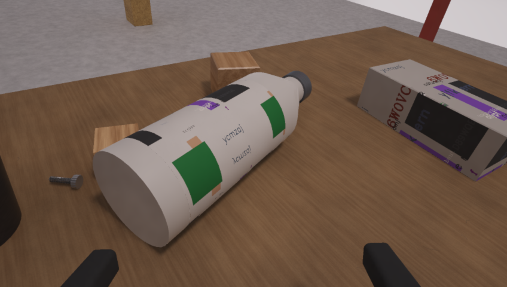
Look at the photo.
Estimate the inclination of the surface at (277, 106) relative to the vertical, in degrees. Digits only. 42
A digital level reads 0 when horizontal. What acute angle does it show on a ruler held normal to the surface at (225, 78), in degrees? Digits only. 0
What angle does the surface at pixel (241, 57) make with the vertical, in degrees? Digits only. 90
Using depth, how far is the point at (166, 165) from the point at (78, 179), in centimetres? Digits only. 10
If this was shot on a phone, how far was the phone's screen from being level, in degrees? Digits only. 53
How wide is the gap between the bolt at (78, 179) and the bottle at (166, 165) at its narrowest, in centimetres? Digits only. 3
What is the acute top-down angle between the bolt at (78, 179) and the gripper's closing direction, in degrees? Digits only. 4
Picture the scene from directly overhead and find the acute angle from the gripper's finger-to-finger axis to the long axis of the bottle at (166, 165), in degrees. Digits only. 55
